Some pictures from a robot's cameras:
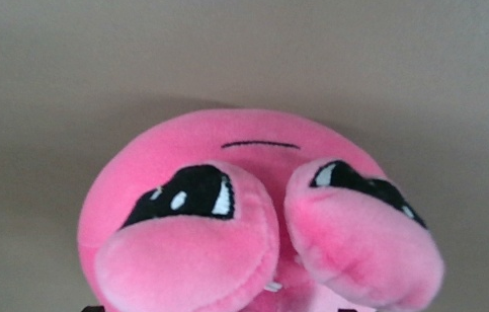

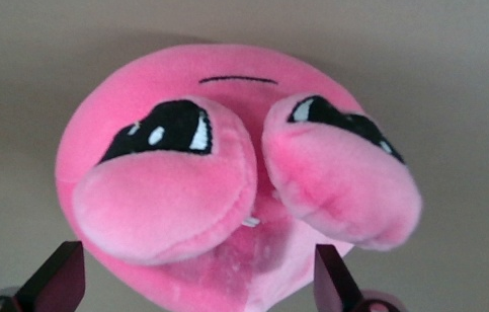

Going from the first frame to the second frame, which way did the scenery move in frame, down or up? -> up
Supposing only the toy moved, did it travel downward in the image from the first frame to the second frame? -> no
